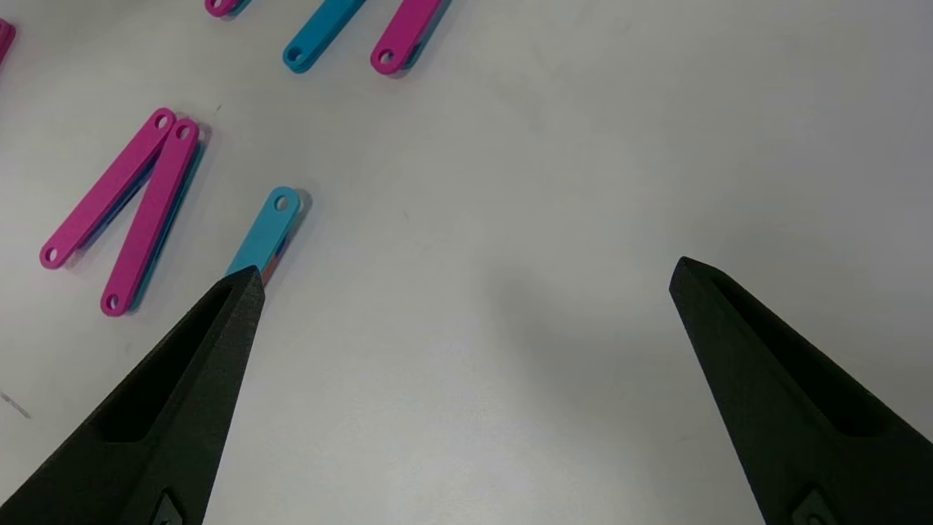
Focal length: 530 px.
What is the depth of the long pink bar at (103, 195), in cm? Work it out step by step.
Actual span ~ 13.1 cm
Edges: (45, 266), (172, 113)
Span in pixels = sqrt((172 - 45)**2 + (266 - 113)**2) = 199 px
Depth = focal length * actual span / span in pixels = 530 * 13.1 / 199 = 34.9 cm
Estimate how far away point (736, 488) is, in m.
0.222
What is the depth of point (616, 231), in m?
0.256
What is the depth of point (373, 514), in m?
0.262
